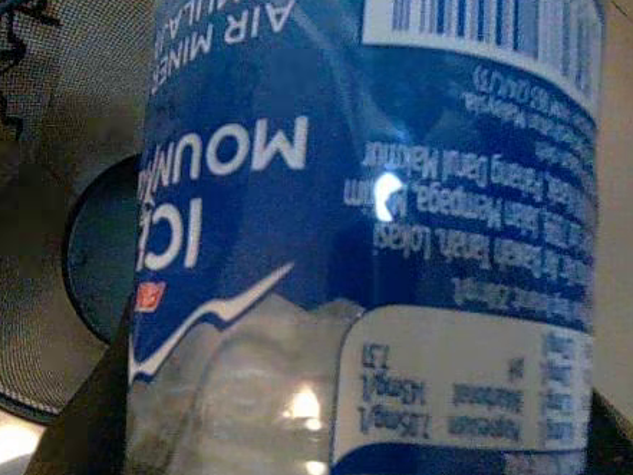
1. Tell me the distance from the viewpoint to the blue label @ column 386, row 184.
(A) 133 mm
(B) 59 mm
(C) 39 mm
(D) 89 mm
(B) 59 mm
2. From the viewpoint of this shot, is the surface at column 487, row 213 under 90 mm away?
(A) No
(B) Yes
(B) Yes
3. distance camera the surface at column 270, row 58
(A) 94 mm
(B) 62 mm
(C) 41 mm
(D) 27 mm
(B) 62 mm
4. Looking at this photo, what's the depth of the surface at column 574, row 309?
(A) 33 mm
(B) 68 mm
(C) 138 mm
(B) 68 mm
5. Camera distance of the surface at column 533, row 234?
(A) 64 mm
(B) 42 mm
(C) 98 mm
(A) 64 mm
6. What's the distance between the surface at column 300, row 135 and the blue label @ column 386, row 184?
10 mm.
